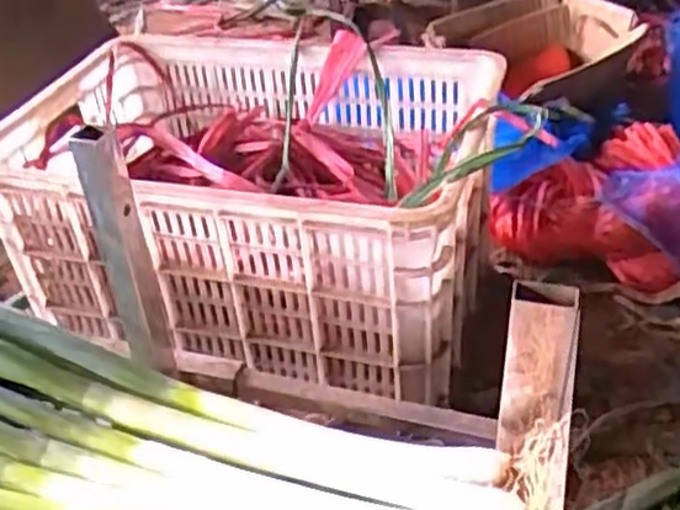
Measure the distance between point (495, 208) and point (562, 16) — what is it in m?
0.508

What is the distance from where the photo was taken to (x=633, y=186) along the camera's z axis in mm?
1064

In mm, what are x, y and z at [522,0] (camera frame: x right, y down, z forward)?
(313, -436, 1371)

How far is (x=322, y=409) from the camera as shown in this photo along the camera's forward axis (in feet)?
2.147

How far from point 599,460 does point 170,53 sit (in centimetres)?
68.5

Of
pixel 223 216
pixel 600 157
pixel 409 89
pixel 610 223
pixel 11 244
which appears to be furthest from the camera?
pixel 600 157

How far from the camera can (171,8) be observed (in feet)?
5.778

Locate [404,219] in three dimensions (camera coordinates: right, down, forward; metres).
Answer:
(0.054, -0.029, 0.663)

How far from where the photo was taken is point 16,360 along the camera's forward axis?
610 millimetres

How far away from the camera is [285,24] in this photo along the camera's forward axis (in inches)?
66.03

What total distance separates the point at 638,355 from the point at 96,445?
0.655 m

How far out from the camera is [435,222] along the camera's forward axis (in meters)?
0.668

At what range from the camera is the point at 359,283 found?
2.417 feet

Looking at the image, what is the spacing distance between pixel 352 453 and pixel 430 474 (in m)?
0.060

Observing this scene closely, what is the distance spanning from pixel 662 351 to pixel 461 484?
0.497m

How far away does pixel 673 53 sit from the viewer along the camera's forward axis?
57.54 inches

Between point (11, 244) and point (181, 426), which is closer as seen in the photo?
point (181, 426)

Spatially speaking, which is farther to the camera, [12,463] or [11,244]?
[11,244]

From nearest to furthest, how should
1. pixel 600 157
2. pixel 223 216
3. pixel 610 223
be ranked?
1. pixel 223 216
2. pixel 610 223
3. pixel 600 157

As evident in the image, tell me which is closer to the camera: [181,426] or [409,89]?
[181,426]

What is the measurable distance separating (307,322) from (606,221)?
46.4 centimetres

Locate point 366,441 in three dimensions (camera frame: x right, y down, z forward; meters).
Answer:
(0.020, 0.141, 0.594)

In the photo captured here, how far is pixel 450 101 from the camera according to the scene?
0.949 m
